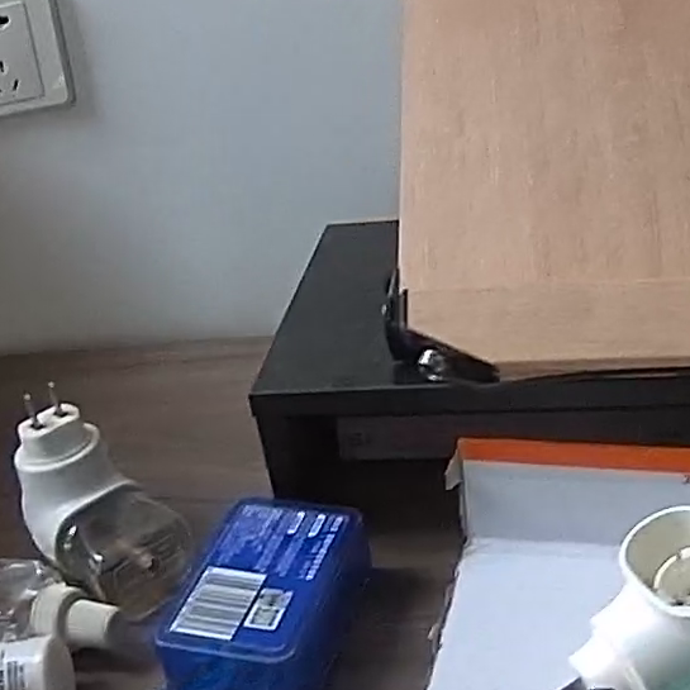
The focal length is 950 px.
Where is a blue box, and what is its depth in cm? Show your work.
Position in the image: (248, 641)
Endpoints: (190, 578), (342, 636)
Apparent size = sqrt((342 - 190)^2 + (636 - 578)^2) = 163 px
Real size: about 6.2 cm
Depth = focal length * real size / apparent size = 950 * 6.2 / 163 = 36.1 cm
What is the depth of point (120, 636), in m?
0.366
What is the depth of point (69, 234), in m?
0.593
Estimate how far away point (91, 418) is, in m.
0.543
